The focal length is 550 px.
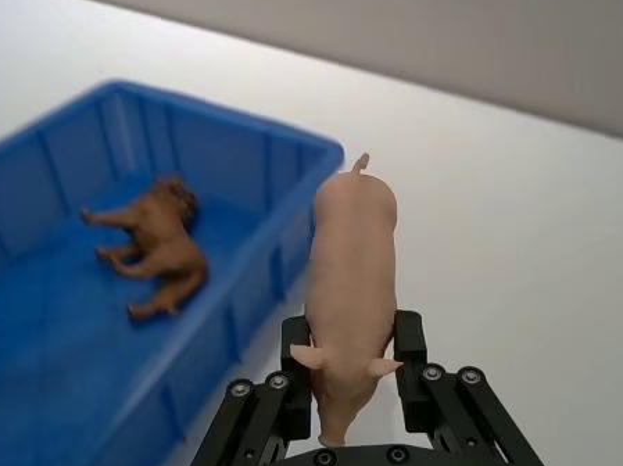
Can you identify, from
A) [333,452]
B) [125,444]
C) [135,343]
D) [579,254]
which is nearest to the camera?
[333,452]

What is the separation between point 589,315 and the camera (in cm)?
32.4

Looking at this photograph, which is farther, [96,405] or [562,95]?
[562,95]

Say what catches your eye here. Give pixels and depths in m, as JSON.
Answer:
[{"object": "pink pig", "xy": [353, 254], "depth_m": 0.171}]

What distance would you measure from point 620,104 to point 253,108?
0.326 meters

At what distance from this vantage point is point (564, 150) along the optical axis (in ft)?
1.476

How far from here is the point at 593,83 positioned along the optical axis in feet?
1.509

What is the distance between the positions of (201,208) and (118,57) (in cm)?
27.2

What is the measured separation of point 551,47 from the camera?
0.458 m

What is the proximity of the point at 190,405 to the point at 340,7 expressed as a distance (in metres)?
0.415

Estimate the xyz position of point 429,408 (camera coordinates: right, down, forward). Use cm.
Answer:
(3.2, 4.7, 14.9)

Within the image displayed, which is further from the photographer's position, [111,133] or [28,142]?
[111,133]

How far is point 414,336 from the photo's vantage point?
16.2 centimetres

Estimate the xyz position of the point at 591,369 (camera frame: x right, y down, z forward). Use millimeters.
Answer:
(153, 75, 296)

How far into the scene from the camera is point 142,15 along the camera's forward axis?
2.060 feet

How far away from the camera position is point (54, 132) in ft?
1.105

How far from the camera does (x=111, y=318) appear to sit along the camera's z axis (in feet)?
1.020

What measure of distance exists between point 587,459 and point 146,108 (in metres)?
0.326
